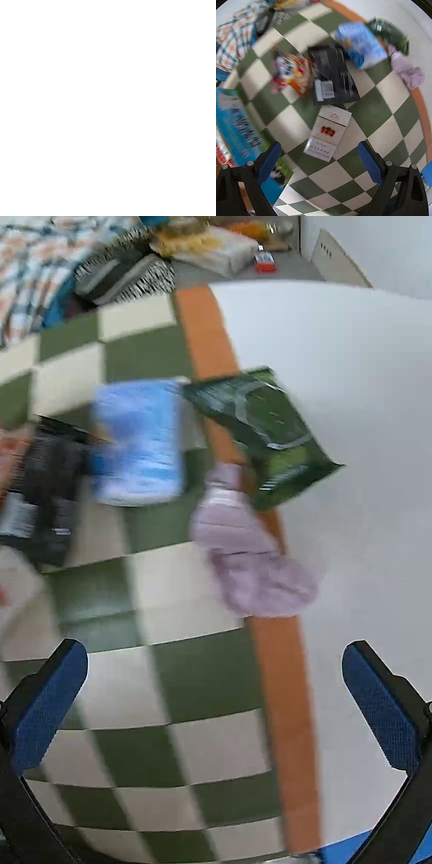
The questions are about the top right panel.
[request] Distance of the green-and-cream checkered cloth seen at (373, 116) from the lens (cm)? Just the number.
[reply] 18.3
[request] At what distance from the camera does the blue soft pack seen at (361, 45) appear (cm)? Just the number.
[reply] 14.5
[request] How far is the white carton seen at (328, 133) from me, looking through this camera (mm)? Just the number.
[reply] 185
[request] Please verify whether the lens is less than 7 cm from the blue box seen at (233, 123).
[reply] No.
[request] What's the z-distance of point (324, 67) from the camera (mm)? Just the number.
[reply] 178
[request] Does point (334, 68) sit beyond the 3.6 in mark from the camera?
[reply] Yes.
